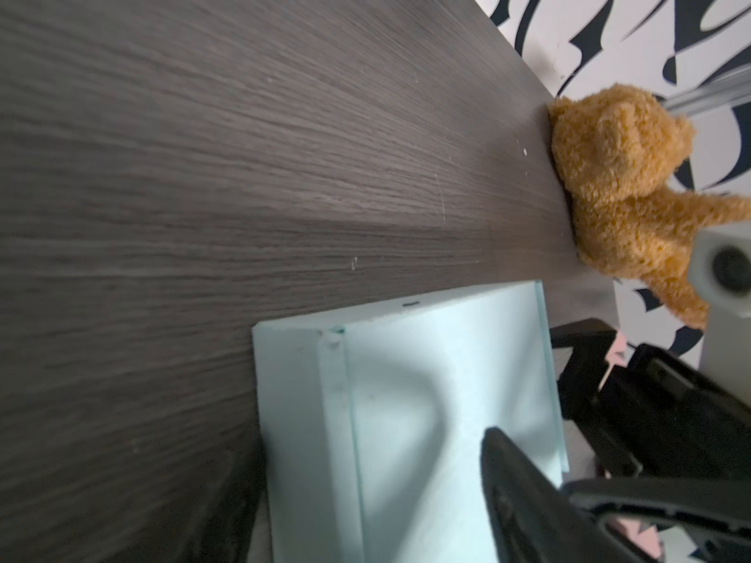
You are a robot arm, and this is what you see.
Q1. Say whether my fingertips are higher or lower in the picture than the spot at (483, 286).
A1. lower

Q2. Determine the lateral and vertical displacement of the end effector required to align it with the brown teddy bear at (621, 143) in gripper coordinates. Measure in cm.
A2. right by 23.7 cm, then up by 5.3 cm

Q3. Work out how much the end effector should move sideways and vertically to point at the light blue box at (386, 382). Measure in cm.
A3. right by 0.6 cm, then up by 2.5 cm

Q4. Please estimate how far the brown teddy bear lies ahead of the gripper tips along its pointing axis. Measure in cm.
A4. 24.4 cm

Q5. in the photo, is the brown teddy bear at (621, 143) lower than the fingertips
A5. no

